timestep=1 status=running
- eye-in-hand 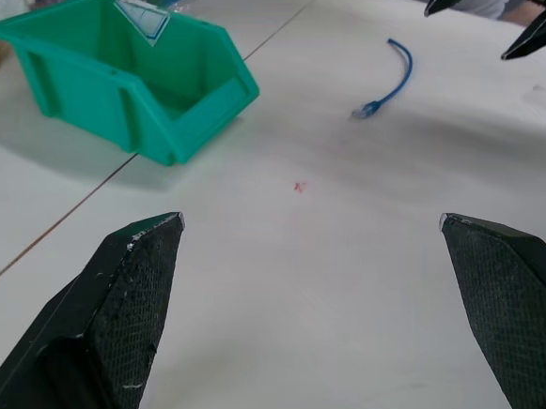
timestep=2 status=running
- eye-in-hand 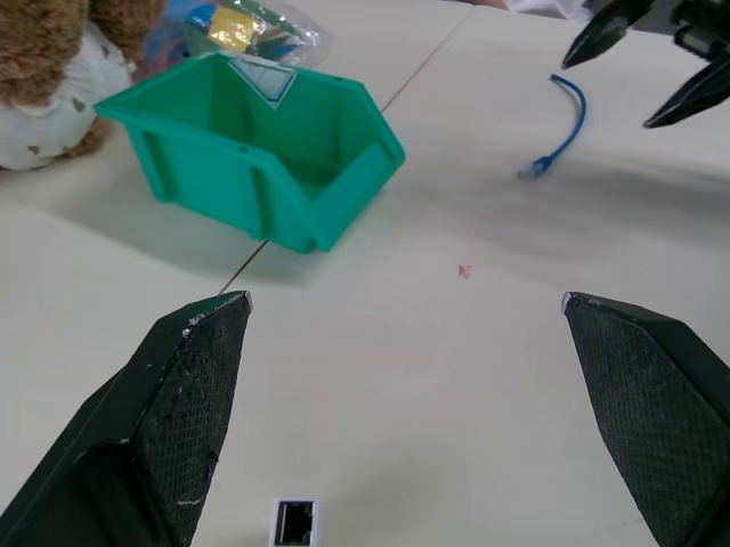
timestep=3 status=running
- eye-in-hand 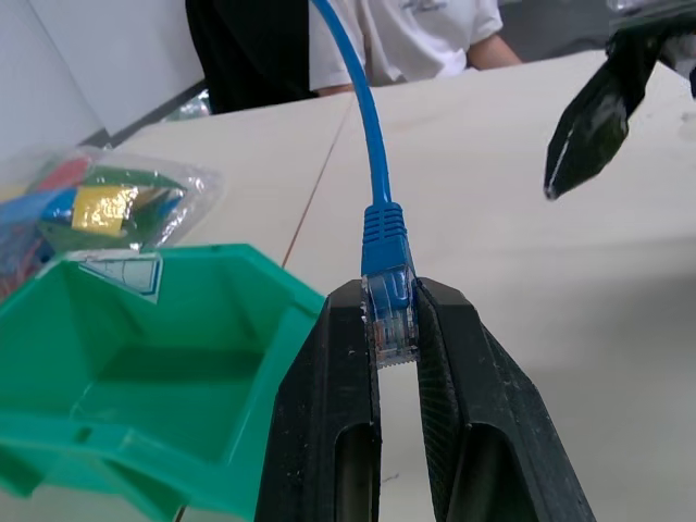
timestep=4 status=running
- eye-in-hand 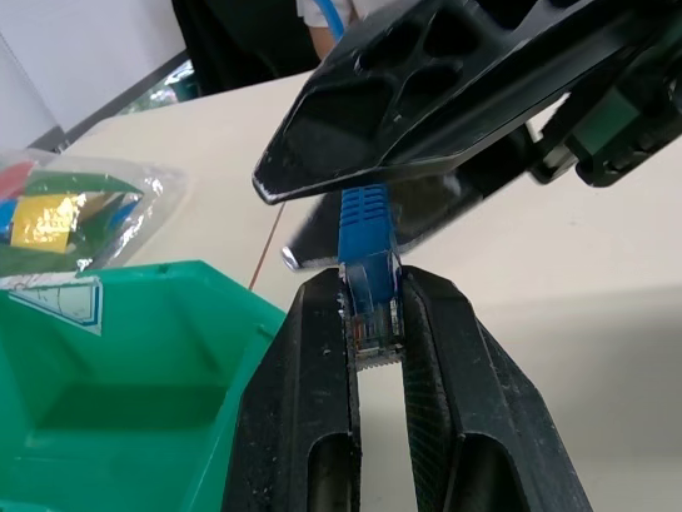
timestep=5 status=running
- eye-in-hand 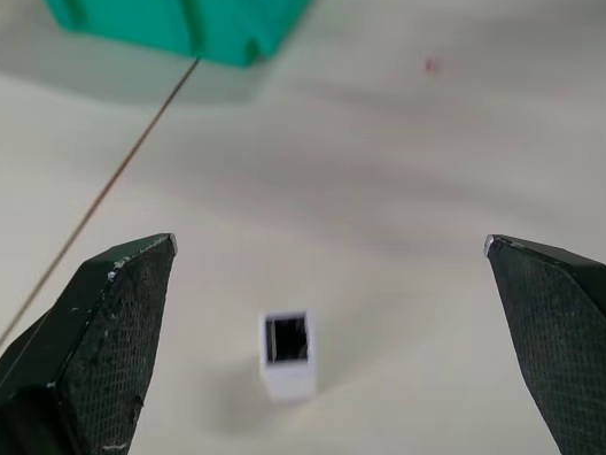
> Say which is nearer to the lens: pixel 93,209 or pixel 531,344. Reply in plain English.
The nearer one is pixel 531,344.
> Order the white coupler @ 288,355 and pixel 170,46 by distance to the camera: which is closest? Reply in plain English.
Closer: the white coupler @ 288,355
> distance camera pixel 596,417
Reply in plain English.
It's roughly 6.9 cm from the lens.
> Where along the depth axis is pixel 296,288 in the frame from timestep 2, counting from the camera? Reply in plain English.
Roughly 27.0 cm from the viewpoint.
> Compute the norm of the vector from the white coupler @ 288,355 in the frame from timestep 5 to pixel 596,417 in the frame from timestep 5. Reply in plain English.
roughly 8.9 cm
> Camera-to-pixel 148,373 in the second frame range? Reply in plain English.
It's roughly 6.4 cm from the lens.
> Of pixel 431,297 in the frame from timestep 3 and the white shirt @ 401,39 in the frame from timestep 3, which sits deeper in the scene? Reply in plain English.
The white shirt @ 401,39 in the frame from timestep 3 lies farther out.
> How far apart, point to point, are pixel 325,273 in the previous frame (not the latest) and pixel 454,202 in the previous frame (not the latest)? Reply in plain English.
4.6 cm or so.
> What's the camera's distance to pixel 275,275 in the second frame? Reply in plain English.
Depth: 28.0 cm.
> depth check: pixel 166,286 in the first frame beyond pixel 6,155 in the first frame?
nope
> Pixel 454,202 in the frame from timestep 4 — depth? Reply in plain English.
It's 11.9 cm away.
